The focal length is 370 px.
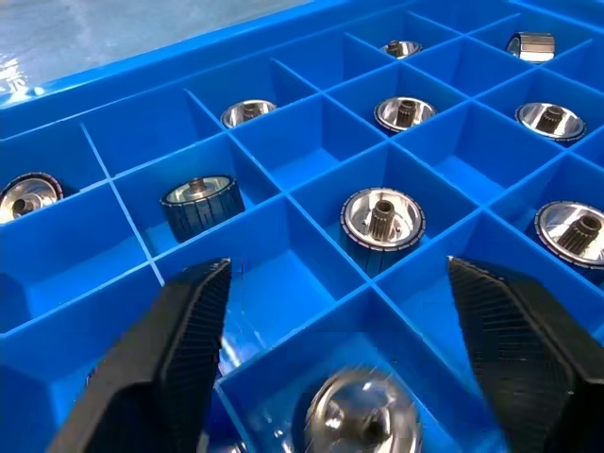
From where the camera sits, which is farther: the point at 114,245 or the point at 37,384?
the point at 114,245

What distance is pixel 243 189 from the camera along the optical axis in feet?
0.641

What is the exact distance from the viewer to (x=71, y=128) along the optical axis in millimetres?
180

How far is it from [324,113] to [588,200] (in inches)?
5.11

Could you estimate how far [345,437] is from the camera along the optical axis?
0.327 ft

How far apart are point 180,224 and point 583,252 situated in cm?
16.2

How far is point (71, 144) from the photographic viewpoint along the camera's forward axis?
0.184 m

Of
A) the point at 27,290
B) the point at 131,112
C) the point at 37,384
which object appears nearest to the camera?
the point at 37,384

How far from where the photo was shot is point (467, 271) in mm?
93

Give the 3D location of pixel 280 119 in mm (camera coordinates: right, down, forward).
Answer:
(-8, -56, 194)

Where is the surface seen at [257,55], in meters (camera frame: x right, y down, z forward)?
(-0.023, -0.100, 0.217)

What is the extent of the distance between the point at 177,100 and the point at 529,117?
18.9 centimetres

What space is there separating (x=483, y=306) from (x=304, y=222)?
8.1 cm

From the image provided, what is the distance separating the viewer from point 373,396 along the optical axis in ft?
0.343

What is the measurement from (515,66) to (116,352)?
244 millimetres

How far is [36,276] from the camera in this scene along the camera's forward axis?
0.542 feet

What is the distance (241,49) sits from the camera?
0.210m

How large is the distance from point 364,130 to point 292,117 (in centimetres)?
3.9

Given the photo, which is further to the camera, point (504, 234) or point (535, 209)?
point (535, 209)

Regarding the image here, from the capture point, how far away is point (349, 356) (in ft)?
0.469

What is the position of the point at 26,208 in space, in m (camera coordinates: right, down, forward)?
(-0.118, -0.009, 0.163)

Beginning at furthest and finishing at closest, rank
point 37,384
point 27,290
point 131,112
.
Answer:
point 131,112
point 27,290
point 37,384
